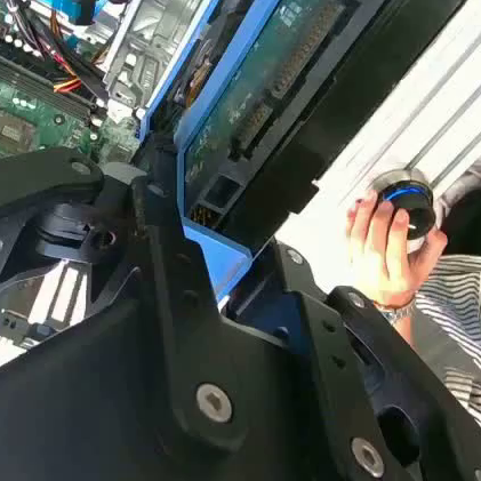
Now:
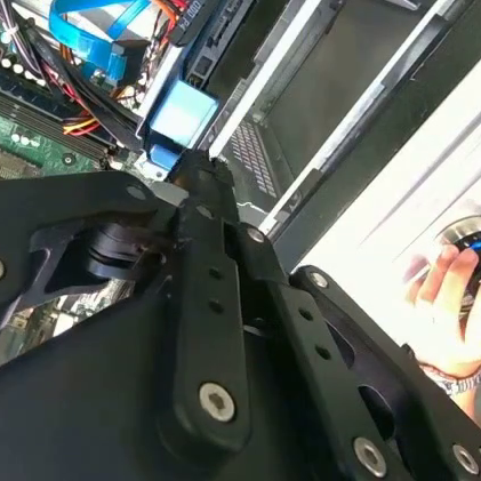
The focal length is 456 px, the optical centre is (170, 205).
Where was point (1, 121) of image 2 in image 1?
[5, 87]
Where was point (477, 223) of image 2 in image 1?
[400, 175]
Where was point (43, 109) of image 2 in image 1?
[38, 74]
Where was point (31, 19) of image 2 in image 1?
[28, 1]
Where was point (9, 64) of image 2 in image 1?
[11, 40]
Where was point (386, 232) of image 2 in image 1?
[325, 184]
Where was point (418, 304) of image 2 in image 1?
[352, 240]
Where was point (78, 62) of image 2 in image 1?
[65, 34]
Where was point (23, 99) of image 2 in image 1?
[22, 67]
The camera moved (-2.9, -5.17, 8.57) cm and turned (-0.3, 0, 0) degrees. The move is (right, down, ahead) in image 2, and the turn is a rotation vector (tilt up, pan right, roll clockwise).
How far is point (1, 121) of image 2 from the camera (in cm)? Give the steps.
Match in image 1: (5, 87)
Lens distortion: small
Without the rotation = (5, 87) rotated by (0.3, 0, 0) degrees = (5, 84)
Parallax in y = 84 - 121 = -37 px
Pixels from centre = 84 - 205 = -121 px
Depth = (focal length * move down - pixels from centre * move ahead) / parallax = (456 * (-5.17) - (-121) * 8.57) / (-37) = (-2357.52 - (-1036.97)) / (-37) = -1320.55 / (-37) = 35.7 cm
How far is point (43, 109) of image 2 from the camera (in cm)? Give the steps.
Match in image 1: (38, 74)
Lens distortion: small
Without the rotation = (38, 74) rotated by (0.3, 0, 0) degrees = (38, 71)
Parallax in y = 71 - 109 = -38 px
Pixels from centre = 71 - 205 = -134 px
Depth = (focal length * move down - pixels from centre * move ahead) / parallax = (456 * (-5.17) - (-134) * 8.57) / (-38) = (-2357.52 - (-1148.38)) / (-38) = -1209.14 / (-38) = 31.8 cm
